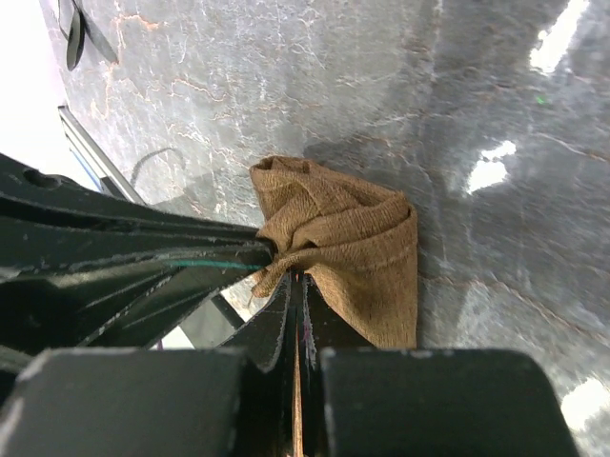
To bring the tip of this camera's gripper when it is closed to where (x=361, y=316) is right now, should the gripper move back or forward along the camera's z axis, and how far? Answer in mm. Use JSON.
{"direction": "back", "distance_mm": 23}

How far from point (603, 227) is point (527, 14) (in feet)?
0.174

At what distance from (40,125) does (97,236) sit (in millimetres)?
624

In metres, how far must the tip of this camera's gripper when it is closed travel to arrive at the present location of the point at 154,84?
0.198

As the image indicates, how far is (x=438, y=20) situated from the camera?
101mm

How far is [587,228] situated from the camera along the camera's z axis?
9.1cm

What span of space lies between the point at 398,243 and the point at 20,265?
0.346 ft

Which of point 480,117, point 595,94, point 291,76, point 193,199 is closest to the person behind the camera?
point 595,94

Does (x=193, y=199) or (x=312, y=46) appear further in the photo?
(x=193, y=199)

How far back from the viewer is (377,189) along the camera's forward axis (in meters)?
0.129

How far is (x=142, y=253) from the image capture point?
115 millimetres

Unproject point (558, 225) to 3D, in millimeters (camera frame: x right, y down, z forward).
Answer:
(66, -1, 96)

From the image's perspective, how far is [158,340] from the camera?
0.469 feet

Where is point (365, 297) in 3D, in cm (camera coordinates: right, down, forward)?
(2.1, 2.3, 12.4)

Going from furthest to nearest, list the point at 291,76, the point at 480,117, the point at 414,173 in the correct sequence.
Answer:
the point at 291,76 → the point at 414,173 → the point at 480,117

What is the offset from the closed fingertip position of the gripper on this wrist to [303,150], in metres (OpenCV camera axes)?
(0.002, -0.055, 0.015)

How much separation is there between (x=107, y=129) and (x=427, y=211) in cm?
39.5

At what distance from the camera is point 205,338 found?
14.58 inches

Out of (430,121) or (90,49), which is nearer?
(430,121)

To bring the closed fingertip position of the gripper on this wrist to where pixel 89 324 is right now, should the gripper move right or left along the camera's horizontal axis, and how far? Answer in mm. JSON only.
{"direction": "left", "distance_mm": 71}

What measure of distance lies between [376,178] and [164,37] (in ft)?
0.577

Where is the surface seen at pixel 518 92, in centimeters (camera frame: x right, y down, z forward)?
(5.4, -3.4, 9.2)

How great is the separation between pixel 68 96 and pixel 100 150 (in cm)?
11.2

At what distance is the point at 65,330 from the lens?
4.88 inches

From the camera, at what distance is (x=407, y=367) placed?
0.110 ft

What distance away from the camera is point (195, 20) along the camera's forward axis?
194mm

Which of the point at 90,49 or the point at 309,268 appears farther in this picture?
the point at 90,49
